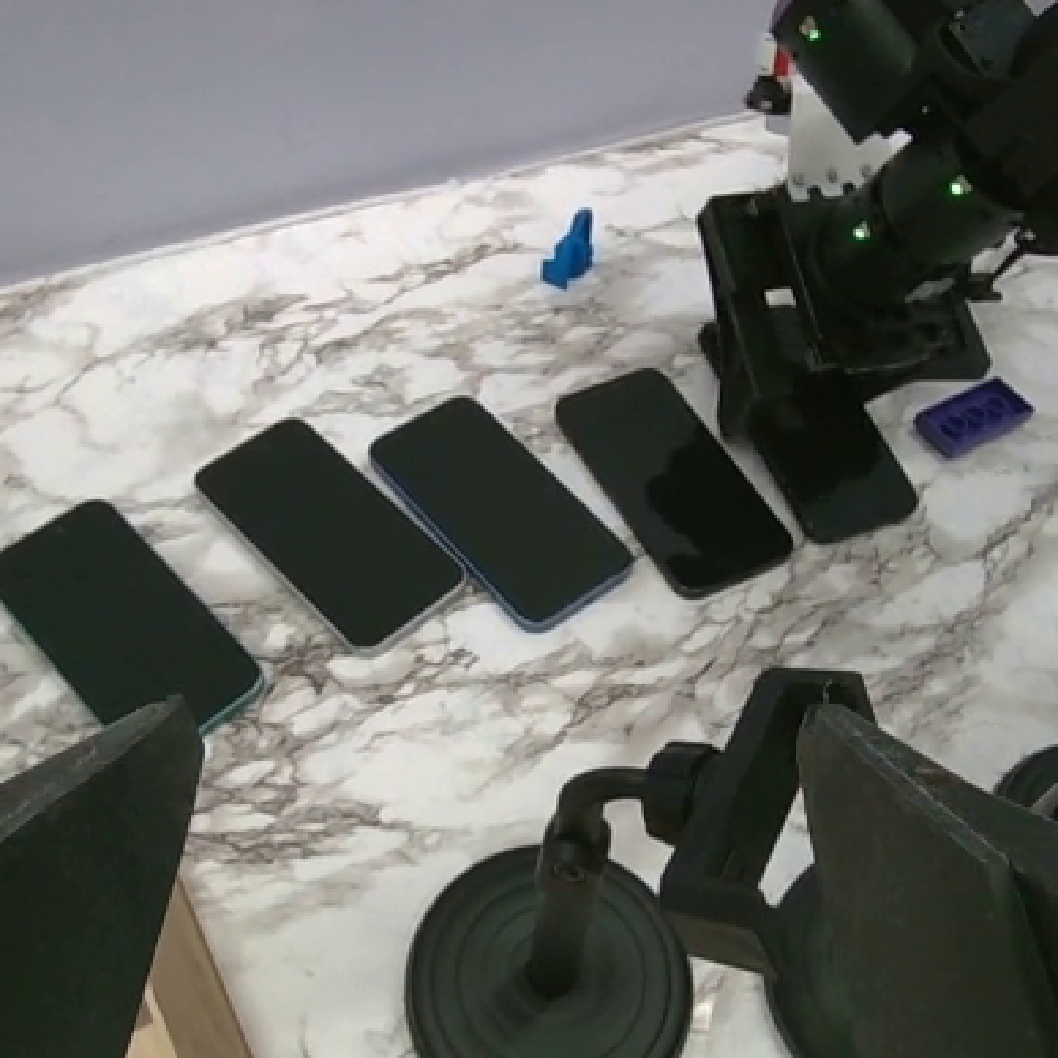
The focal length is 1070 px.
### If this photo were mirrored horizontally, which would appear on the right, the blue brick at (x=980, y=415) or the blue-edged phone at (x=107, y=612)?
the blue-edged phone

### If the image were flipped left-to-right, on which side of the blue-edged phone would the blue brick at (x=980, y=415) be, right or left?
left

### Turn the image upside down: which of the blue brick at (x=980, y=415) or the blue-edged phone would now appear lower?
the blue brick

